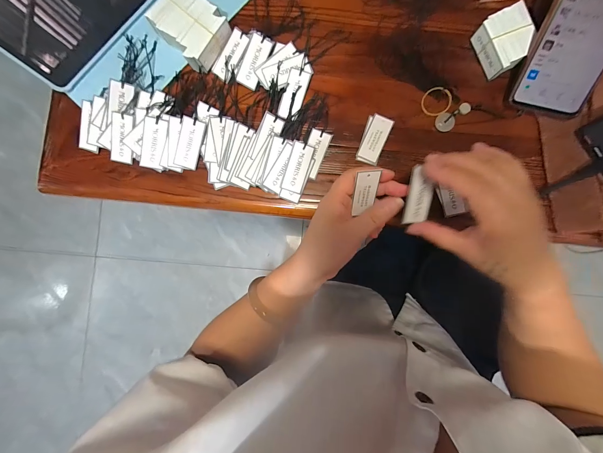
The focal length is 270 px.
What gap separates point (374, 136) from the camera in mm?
323

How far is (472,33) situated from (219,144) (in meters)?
0.33

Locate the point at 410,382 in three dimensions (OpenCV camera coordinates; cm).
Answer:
(8.6, 12.2, 21.1)

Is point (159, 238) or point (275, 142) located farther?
point (159, 238)

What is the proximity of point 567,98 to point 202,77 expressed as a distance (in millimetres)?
424

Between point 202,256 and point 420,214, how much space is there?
912 millimetres

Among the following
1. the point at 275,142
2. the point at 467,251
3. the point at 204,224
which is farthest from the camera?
the point at 204,224

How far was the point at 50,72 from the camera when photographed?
0.33 meters

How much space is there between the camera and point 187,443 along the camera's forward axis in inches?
5.70

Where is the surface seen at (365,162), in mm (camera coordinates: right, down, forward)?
(78, -77, 324)

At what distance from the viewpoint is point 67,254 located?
1.19 m

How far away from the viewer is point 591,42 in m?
0.28

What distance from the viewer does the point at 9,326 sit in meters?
1.15

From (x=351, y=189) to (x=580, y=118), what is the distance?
11.47 inches

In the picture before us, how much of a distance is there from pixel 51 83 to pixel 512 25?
1.807 feet

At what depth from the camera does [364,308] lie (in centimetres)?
38.7

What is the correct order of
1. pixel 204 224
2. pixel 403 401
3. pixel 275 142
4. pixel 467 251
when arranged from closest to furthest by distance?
pixel 403 401 → pixel 467 251 → pixel 275 142 → pixel 204 224

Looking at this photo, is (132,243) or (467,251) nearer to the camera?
(467,251)

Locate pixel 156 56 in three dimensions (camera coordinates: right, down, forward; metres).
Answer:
(-0.184, -0.216, 0.341)

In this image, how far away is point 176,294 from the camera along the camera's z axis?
1021 mm

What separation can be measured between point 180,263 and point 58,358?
0.71 meters

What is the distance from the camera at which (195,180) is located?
32.9cm
